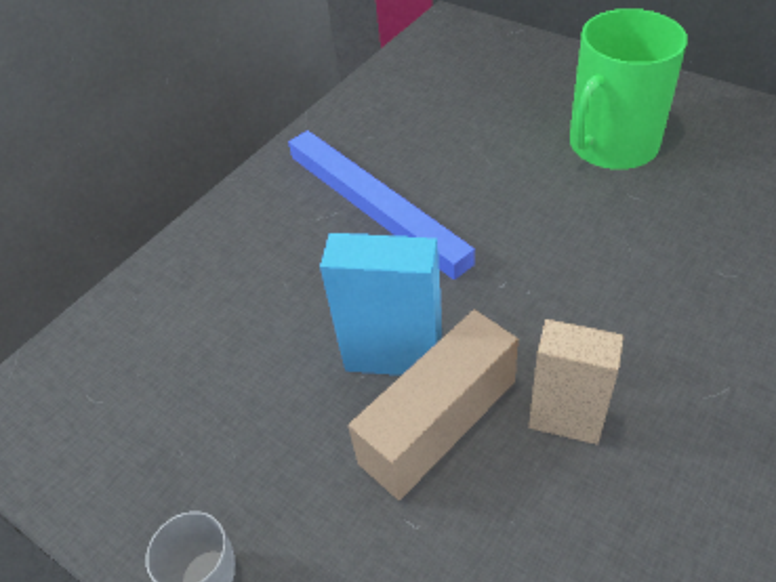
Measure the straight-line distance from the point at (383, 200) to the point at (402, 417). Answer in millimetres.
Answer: 262
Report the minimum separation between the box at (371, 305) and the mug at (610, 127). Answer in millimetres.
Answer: 246
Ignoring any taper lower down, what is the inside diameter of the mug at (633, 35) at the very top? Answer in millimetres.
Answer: 91
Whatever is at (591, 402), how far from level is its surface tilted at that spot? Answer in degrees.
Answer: 90
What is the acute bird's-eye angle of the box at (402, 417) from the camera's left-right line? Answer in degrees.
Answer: 45
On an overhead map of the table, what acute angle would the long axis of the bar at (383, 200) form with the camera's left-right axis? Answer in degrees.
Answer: 49
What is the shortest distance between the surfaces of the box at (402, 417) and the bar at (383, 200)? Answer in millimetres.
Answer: 81
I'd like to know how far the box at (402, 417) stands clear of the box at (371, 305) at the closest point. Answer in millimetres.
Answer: 5
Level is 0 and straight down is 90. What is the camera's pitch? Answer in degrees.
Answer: 50
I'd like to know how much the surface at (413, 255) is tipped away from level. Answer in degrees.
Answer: 0
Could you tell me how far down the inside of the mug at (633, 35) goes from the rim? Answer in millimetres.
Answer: 120
